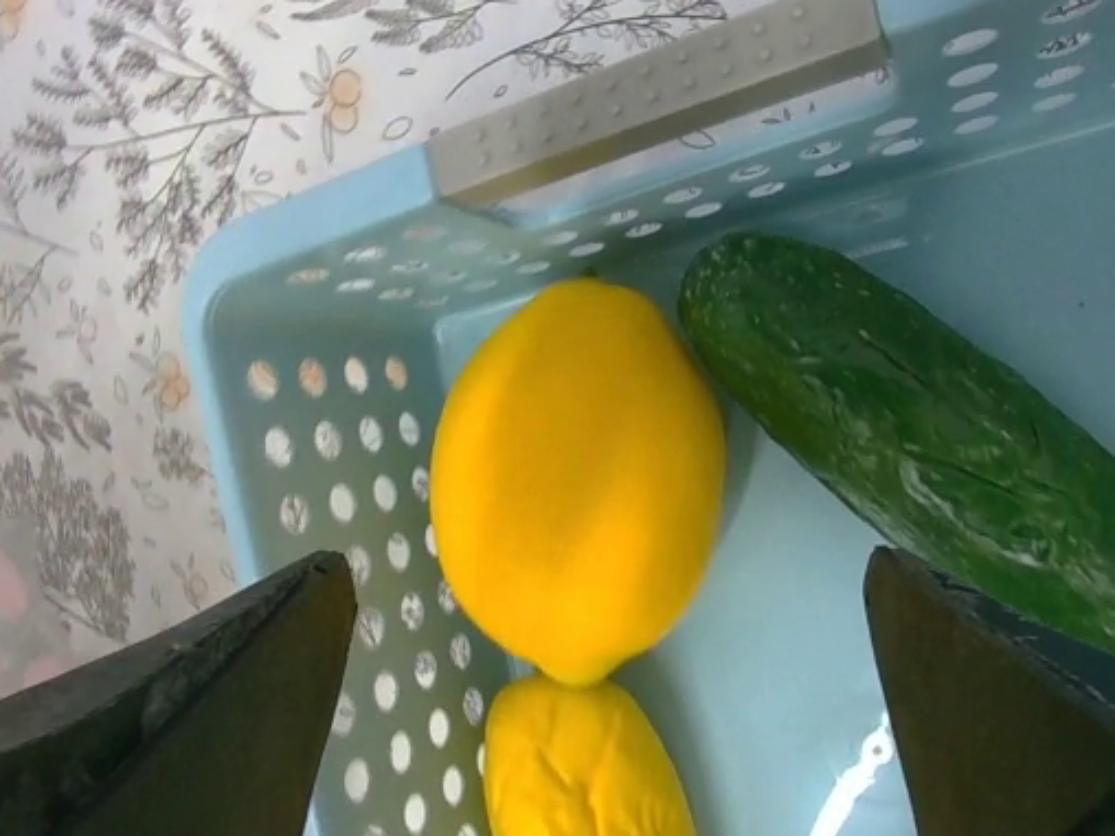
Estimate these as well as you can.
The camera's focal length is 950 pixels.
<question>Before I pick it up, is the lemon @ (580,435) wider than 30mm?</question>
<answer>yes</answer>
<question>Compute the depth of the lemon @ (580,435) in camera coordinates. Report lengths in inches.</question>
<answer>~7.7in</answer>
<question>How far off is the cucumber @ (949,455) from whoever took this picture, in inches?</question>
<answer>~7.1in</answer>
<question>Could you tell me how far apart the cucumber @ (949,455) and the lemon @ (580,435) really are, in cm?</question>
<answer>~7.2cm</answer>
